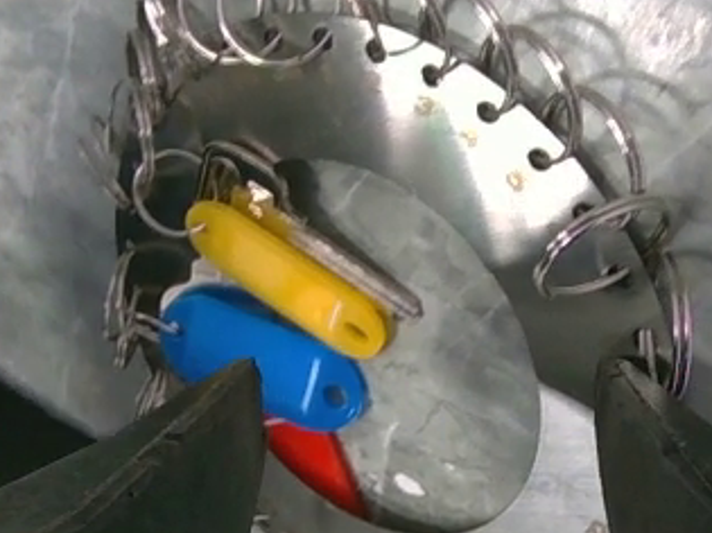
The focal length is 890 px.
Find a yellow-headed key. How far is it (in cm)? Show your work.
Location: (252, 256)
Opposite edges: (188, 211), (383, 346)
Apparent size = sqrt((383 - 188)**2 + (346 - 211)**2) = 237 px
True size ~ 5.0 cm
Depth = focal length * true size / apparent size = 890 * 5.0 / 237 = 18.8 cm
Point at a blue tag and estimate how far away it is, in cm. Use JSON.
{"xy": [313, 387], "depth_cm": 18.8}
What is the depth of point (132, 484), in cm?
9.2
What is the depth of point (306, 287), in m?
0.176
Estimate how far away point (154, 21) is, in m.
0.183
